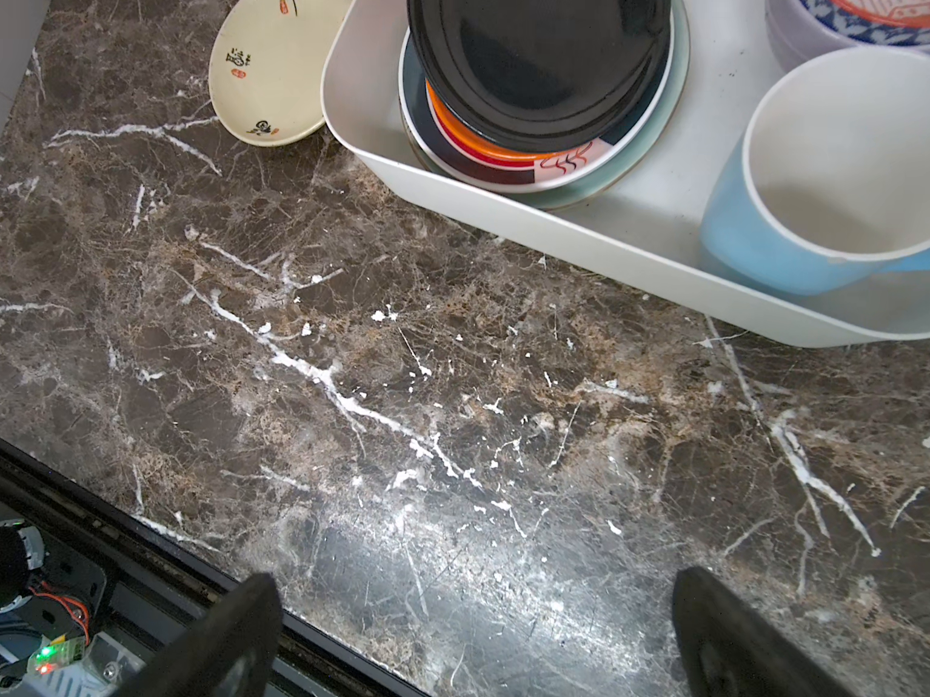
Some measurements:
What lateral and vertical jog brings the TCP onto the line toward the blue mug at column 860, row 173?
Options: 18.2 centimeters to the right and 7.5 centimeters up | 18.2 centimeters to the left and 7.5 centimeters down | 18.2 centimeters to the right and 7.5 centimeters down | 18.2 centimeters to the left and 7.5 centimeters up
18.2 centimeters to the right and 7.5 centimeters up
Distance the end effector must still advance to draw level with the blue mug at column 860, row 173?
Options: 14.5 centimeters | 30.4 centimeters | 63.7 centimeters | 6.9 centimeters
14.5 centimeters
